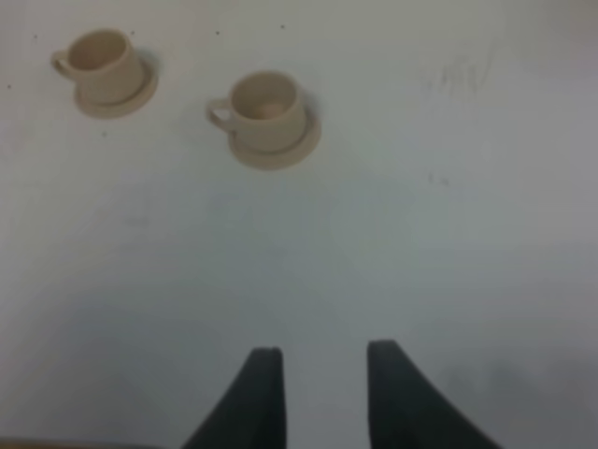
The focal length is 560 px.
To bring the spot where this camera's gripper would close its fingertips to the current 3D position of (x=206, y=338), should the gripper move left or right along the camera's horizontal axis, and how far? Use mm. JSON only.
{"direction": "left", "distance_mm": 56}

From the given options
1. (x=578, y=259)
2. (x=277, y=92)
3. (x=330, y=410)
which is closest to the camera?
(x=330, y=410)

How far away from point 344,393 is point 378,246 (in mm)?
91

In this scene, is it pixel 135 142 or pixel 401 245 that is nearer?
pixel 401 245

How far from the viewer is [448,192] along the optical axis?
356 mm

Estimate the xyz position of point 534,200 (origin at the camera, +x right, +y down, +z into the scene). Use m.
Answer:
(0.144, -0.017, 0.345)

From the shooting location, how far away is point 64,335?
0.338m

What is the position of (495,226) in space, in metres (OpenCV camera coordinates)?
(0.119, -0.001, 0.339)

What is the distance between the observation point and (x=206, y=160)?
1.304ft

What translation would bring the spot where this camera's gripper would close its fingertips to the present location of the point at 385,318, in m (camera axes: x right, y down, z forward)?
(0.045, 0.020, 0.197)

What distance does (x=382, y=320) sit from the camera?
1.037 ft

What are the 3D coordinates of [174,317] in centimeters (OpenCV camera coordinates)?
(-7.3, 5.3, 33.4)

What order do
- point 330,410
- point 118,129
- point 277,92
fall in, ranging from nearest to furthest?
point 330,410 < point 277,92 < point 118,129

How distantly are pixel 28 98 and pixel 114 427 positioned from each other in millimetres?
416

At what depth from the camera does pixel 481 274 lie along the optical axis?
0.323 m

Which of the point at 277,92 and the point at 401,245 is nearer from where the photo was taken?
the point at 401,245

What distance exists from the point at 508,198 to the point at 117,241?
9.84 inches

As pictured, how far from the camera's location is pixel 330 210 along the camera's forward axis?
361 mm

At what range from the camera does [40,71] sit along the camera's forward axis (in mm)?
474

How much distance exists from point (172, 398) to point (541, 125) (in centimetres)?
28.7

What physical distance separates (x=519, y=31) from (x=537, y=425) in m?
0.383

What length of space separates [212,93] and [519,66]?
22.5 cm

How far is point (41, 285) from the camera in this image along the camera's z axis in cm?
35.9

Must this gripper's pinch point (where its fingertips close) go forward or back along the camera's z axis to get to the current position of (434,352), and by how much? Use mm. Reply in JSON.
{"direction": "forward", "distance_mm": 183}

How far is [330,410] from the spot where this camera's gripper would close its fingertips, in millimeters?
185

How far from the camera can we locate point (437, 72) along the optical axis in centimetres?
41.4

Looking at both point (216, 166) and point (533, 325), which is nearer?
point (533, 325)
